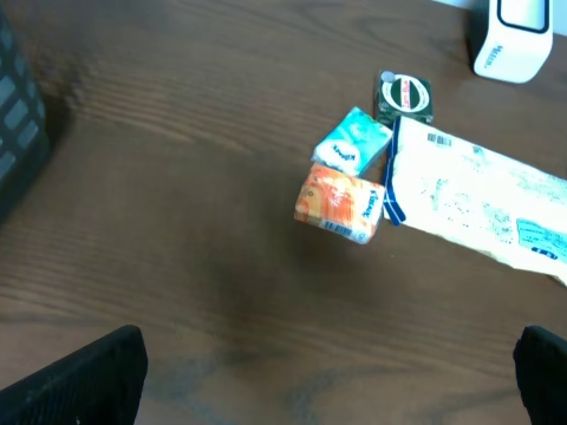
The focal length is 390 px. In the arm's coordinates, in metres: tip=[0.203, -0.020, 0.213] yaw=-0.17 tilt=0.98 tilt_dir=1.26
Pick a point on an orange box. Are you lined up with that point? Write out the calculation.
Orange box: at (339, 204)
Going straight down, the gripper lands at: (264, 399)
Error right in the image ≈ 0.051 m
Error up in the image ≈ 0.158 m
Image right, in the arm's axes = (cos(yaw), sin(yaw)) = (cos(-0.17), sin(-0.17)) = (0.986, -0.169)
Image up, in the arm's axes = (-sin(yaw), cos(yaw)) = (0.169, 0.986)
Move = error right × image right + error up × image up = 0.051 × (0.986, -0.169) + 0.158 × (0.169, 0.986) = (0.077, 0.147) m
Goal = tip + move = (0.203, -0.020) + (0.077, 0.147) = (0.280, 0.127) m
Distance to move = √(0.077² + 0.147²) = 0.166 m
Lined up (within 0.02 m)? 0.166 ≥ 0.02, so no
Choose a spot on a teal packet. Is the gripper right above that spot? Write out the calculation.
Teal packet: at (351, 142)
Going straight down, the gripper lands at: (264, 399)
Error right in the image ≈ 0.062 m
Error up in the image ≈ 0.227 m
Image right, in the arm's axes = (cos(yaw), sin(yaw)) = (cos(-0.17), sin(-0.17)) = (0.986, -0.169)
Image up, in the arm's axes = (-sin(yaw), cos(yaw)) = (0.169, 0.986)
Move = error right × image right + error up × image up = 0.062 × (0.986, -0.169) + 0.227 × (0.169, 0.986) = (0.099, 0.213) m
Goal = tip + move = (0.203, -0.020) + (0.099, 0.213) = (0.302, 0.193) m
Distance to move = √(0.099² + 0.213²) = 0.235 m
Lined up (within 0.02 m)? 0.235 ≥ 0.02, so no
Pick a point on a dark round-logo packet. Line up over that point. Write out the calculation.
Dark round-logo packet: at (404, 97)
Going straight down, the gripper lands at: (264, 399)
Error right in the image ≈ 0.125 m
Error up in the image ≈ 0.305 m
Image right, in the arm's axes = (cos(yaw), sin(yaw)) = (cos(-0.17), sin(-0.17)) = (0.986, -0.169)
Image up, in the arm's axes = (-sin(yaw), cos(yaw)) = (0.169, 0.986)
Move = error right × image right + error up × image up = 0.125 × (0.986, -0.169) + 0.305 × (0.169, 0.986) = (0.175, 0.280) m
Goal = tip + move = (0.203, -0.020) + (0.175, 0.280) = (0.378, 0.260) m
Distance to move = √(0.175² + 0.280²) = 0.330 m
Lined up to begin with (within 0.02 m)? 0.330 ≥ 0.02, so no
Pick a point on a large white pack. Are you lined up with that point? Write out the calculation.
Large white pack: at (490, 206)
Going straight down, the gripper lands at: (264, 399)
Error right in the image ≈ 0.195 m
Error up in the image ≈ 0.167 m
Image right, in the arm's axes = (cos(yaw), sin(yaw)) = (cos(-0.17), sin(-0.17)) = (0.986, -0.169)
Image up, in the arm's axes = (-sin(yaw), cos(yaw)) = (0.169, 0.986)
Move = error right × image right + error up × image up = 0.195 × (0.986, -0.169) + 0.167 × (0.169, 0.986) = (0.220, 0.132) m
Goal = tip + move = (0.203, -0.020) + (0.220, 0.132) = (0.423, 0.112) m
Distance to move = √(0.220² + 0.132²) = 0.257 m
Lined up (within 0.02 m)? 0.257 ≥ 0.02, so no
